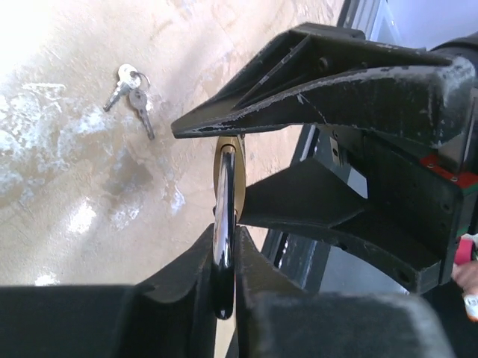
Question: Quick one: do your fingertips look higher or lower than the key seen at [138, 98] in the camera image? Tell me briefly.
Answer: The fingertips are lower in the camera image.

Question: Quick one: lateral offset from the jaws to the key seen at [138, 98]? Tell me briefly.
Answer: Best guess: 0.082 meters to the left.

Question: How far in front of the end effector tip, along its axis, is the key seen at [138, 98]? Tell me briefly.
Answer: 0.141 meters more.

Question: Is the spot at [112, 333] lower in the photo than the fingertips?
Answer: Yes.

